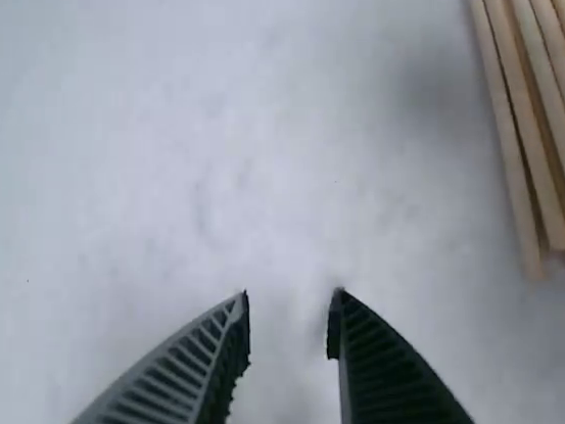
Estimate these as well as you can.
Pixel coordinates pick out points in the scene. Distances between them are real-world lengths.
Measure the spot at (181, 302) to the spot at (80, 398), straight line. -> 5 centimeters
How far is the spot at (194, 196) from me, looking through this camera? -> 18 centimeters
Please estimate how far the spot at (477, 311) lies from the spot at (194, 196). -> 11 centimeters
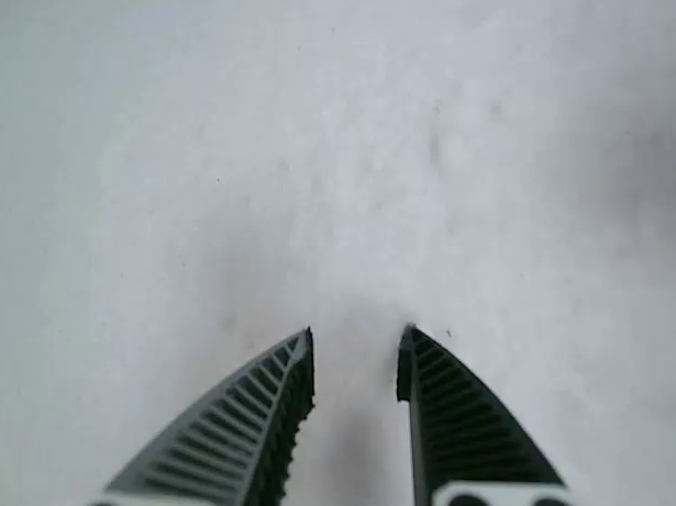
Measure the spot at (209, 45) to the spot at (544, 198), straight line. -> 14 centimeters
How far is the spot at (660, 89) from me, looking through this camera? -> 15 centimeters
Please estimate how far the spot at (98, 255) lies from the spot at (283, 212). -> 8 centimeters
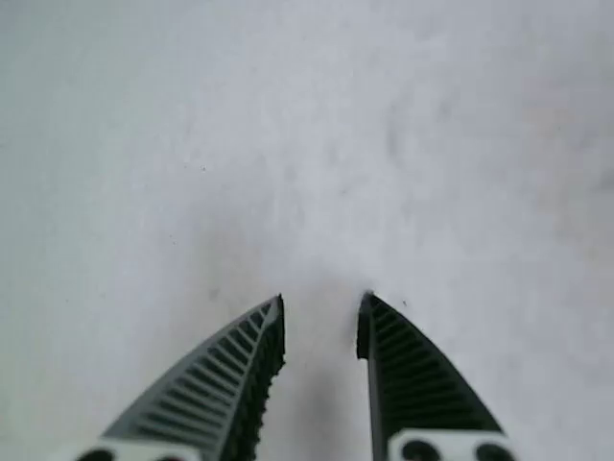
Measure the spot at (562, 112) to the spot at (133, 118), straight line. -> 18 centimeters
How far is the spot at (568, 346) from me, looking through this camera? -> 13 centimeters
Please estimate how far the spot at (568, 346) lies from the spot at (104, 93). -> 22 centimeters
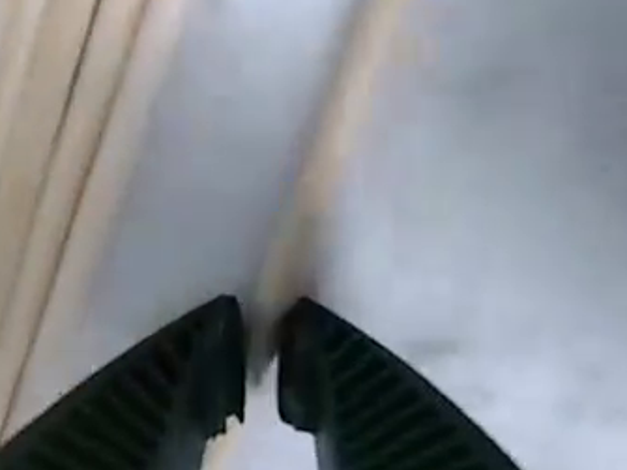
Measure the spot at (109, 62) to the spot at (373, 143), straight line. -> 4 centimeters
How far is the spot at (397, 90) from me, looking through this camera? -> 12 centimeters
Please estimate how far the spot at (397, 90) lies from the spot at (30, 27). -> 5 centimeters
